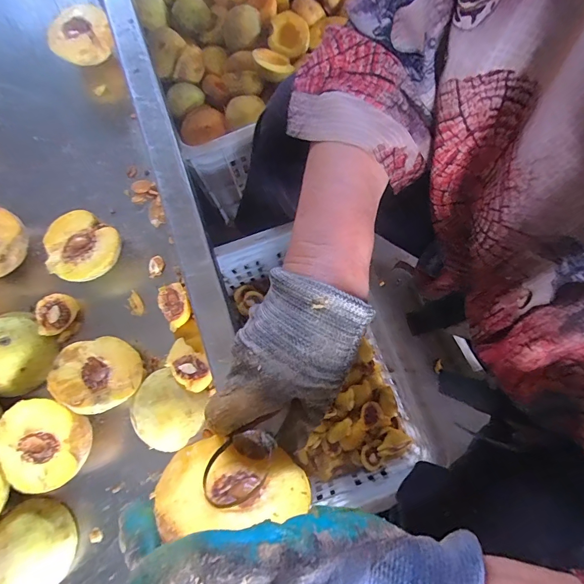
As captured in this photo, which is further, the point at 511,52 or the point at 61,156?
the point at 61,156

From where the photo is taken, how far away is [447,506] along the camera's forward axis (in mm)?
304

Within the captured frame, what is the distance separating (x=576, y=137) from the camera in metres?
0.174

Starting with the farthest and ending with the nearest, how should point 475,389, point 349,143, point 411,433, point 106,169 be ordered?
point 411,433 > point 475,389 > point 106,169 > point 349,143

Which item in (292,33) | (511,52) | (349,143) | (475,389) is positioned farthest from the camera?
(292,33)

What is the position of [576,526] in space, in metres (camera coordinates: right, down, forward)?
(0.192, 0.157, 0.251)

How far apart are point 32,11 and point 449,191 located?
497 millimetres

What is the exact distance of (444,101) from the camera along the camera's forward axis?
0.232 metres

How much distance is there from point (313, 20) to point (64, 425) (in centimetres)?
64.6

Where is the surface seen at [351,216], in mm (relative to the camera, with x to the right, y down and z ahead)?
(36, -45, 222)

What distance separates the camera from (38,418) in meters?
0.293

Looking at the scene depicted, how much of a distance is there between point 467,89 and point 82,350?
0.334 meters

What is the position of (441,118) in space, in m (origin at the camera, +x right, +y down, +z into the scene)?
(0.098, -0.114, 0.240)

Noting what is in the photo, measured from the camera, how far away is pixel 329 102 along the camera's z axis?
251mm

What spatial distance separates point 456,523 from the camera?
0.954 ft

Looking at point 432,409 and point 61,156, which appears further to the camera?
point 432,409

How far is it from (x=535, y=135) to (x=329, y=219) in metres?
0.117

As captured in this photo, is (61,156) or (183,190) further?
(61,156)

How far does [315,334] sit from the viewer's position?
206mm

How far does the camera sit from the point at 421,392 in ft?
1.452

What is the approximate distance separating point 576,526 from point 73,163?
0.517 metres

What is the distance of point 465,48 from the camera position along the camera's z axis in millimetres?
203

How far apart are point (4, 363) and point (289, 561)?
0.284m
